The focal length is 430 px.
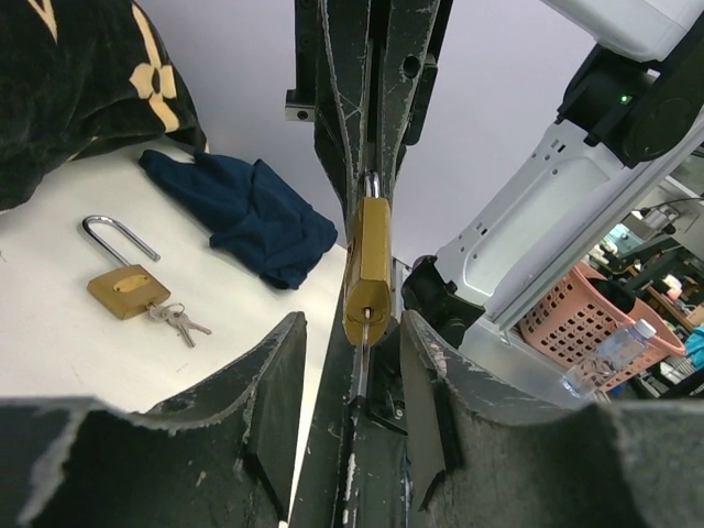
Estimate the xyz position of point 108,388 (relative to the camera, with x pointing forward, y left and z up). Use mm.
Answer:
(325, 191, -96)

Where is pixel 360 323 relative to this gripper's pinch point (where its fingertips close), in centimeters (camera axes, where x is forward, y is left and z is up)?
(0.9, -0.3, -0.3)

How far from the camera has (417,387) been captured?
0.090 metres

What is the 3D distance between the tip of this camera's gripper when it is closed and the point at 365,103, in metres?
0.098

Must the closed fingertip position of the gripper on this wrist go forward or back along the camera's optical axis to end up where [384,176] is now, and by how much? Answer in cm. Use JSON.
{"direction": "forward", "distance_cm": 4.4}

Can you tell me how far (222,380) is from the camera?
87 millimetres

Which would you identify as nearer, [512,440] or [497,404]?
[512,440]

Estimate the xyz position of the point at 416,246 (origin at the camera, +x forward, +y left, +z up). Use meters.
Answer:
(0.815, -0.109, 0.031)

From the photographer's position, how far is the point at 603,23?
0.315 m

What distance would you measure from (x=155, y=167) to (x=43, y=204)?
0.163 metres

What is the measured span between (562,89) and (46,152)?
675 millimetres

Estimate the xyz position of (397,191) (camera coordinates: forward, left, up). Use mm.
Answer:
(764, -69, 127)

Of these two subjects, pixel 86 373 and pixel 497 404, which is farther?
pixel 86 373

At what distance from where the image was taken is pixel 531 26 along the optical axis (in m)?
0.618

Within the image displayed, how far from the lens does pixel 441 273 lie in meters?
0.471

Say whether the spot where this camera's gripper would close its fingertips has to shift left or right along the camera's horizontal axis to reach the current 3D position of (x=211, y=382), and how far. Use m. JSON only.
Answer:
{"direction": "left", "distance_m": 0.027}

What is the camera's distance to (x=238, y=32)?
65.9 cm

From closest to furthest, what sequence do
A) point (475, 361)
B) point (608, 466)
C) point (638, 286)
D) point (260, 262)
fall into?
point (608, 466), point (260, 262), point (475, 361), point (638, 286)

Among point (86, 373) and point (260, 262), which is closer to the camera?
point (86, 373)

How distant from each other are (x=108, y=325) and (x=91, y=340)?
2.2 cm

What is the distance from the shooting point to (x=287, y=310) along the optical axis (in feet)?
1.717

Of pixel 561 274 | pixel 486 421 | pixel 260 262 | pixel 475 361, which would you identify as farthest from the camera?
pixel 561 274

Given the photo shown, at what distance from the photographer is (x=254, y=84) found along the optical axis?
2.273 feet

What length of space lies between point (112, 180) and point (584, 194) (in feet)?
1.737

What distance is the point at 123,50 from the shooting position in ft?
1.533

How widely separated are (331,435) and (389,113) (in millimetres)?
336

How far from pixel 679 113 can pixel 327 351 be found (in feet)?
1.355
